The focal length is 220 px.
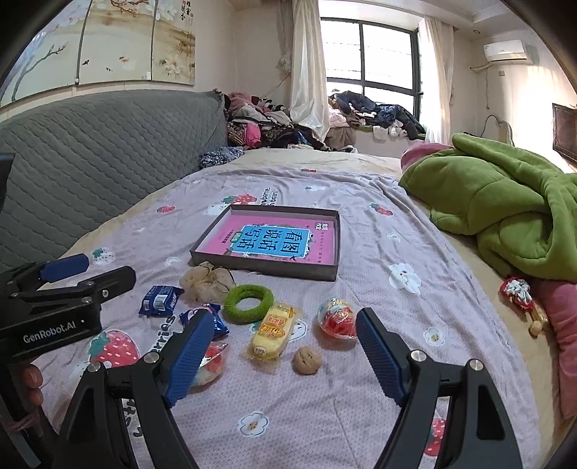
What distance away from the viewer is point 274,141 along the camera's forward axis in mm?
1811

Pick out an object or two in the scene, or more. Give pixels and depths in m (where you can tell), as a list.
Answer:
- grey quilted headboard (90, 162)
- small red toy (519, 294)
- dark shallow box (265, 269): 0.414 m
- yellow packet (273, 330): 0.268 m
- green ring (249, 297)
- walnut (307, 360): 0.238 m

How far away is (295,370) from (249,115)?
2.08 metres

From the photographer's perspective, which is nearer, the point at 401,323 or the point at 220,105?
the point at 401,323

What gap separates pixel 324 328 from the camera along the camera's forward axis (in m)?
0.27

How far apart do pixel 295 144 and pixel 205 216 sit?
155.9 cm

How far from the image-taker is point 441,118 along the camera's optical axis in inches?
70.70

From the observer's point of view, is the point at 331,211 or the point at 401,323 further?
the point at 331,211

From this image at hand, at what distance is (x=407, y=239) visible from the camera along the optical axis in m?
0.49

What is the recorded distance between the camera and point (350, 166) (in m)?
1.16

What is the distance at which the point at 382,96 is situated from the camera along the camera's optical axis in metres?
2.53

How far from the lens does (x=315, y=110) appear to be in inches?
82.61

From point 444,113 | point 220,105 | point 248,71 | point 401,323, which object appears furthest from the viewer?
point 248,71

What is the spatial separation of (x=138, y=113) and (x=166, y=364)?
3.993 ft

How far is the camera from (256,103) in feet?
6.13

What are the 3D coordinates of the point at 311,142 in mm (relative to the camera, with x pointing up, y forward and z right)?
(1168, 2145, 262)

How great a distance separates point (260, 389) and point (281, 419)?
4.5 cm

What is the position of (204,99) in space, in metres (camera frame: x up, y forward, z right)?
(1.216, 1.358, -0.651)
